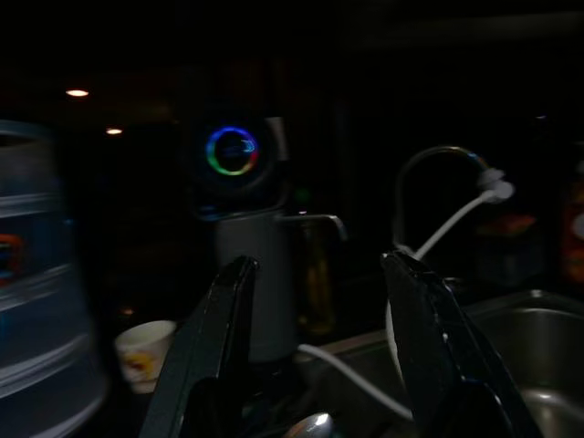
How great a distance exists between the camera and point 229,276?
9.5 cm

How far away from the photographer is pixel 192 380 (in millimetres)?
66

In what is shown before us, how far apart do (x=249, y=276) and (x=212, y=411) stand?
3.9cm

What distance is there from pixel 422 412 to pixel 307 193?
60.5 centimetres

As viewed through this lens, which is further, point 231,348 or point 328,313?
point 328,313

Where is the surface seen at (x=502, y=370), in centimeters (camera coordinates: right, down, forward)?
(3.6, 2.8, 6.5)

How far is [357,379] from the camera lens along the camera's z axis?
623 millimetres

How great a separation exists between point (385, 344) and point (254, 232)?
0.32 metres

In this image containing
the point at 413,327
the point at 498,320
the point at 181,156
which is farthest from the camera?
the point at 498,320

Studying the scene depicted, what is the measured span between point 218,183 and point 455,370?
528 millimetres

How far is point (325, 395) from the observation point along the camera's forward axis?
588 millimetres

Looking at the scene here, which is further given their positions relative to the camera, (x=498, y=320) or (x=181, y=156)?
(x=498, y=320)

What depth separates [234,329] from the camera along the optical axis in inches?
3.12

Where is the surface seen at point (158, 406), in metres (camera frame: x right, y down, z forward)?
(-0.023, 0.033, 0.063)

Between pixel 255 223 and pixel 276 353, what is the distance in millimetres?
217

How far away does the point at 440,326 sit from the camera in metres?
0.07

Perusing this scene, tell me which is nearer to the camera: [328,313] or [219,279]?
[219,279]

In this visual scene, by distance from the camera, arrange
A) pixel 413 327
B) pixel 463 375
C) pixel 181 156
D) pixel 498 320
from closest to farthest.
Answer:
pixel 463 375
pixel 413 327
pixel 181 156
pixel 498 320

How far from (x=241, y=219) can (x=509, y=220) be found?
562 millimetres

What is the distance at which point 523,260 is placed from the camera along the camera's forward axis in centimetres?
78.4

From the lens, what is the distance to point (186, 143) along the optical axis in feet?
1.81

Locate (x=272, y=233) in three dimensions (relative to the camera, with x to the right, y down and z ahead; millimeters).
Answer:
(-36, 34, 588)

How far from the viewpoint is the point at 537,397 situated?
2.363 ft
